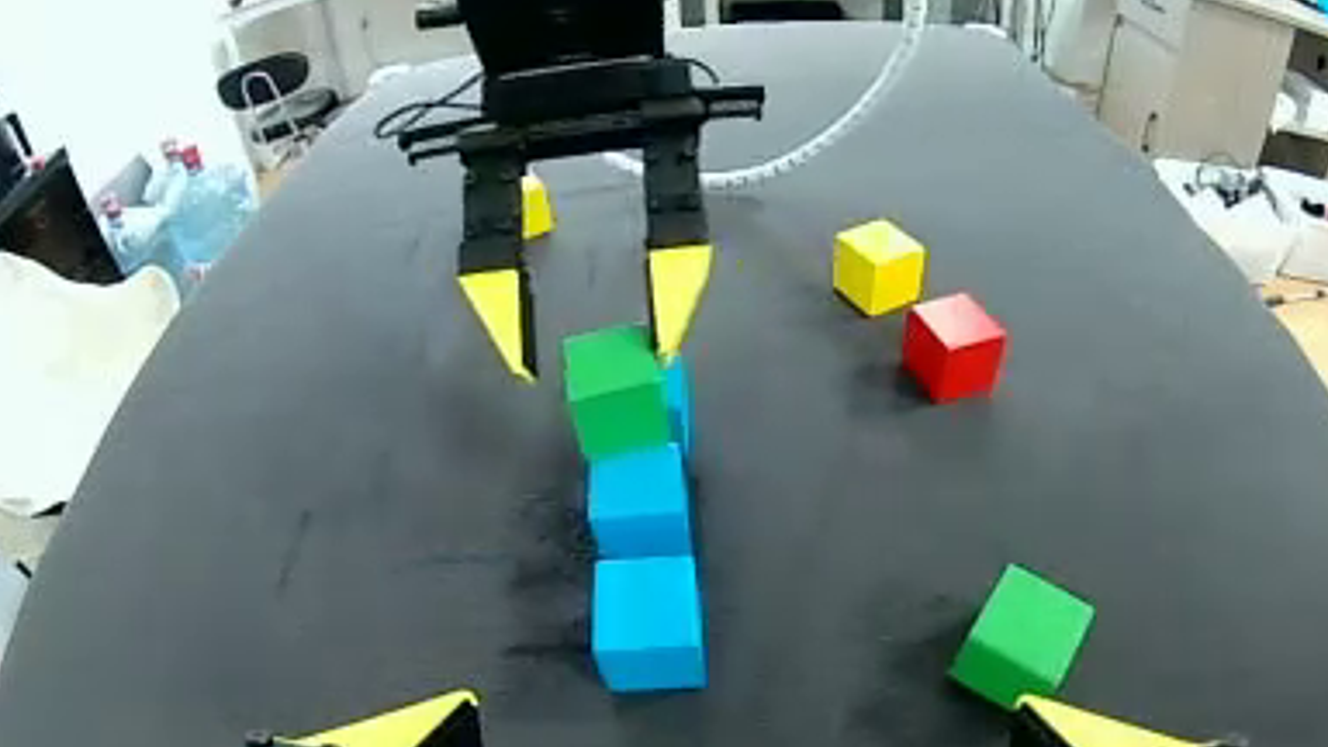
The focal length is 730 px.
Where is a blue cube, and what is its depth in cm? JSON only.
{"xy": [644, 596], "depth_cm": 20.9}
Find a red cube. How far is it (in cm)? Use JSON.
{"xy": [952, 340], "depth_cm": 27.9}
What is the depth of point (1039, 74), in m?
0.580
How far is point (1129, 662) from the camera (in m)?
0.214
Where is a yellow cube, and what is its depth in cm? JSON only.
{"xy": [873, 261], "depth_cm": 31.5}
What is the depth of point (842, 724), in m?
0.208
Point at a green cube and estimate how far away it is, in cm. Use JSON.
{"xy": [1028, 634], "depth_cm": 19.5}
